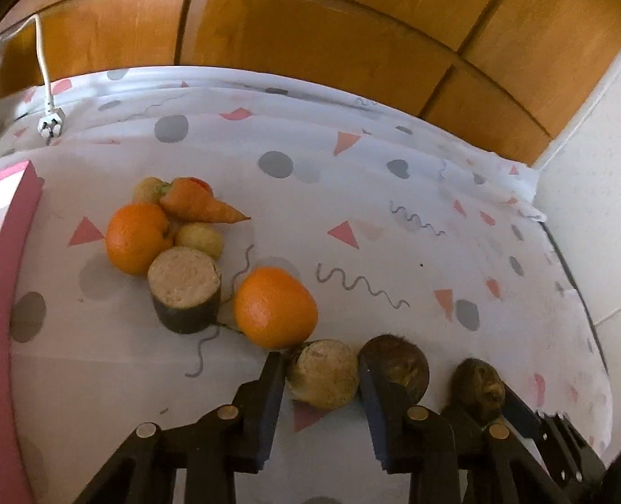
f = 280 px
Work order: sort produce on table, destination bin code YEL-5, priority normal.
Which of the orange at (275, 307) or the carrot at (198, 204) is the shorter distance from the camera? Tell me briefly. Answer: the orange
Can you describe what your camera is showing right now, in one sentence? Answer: A black gripper reaches toward a cut, pale-faced chunk on a patterned white cloth, with oranges, a carrot and other produce lying nearby.
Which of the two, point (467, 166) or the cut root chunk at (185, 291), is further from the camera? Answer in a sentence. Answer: Point (467, 166) is deeper.
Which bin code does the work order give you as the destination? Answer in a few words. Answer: Bin code YEL-5
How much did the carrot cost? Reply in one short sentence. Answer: I can't tell its price from the picture.
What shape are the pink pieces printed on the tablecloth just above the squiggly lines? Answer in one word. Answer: Triangular
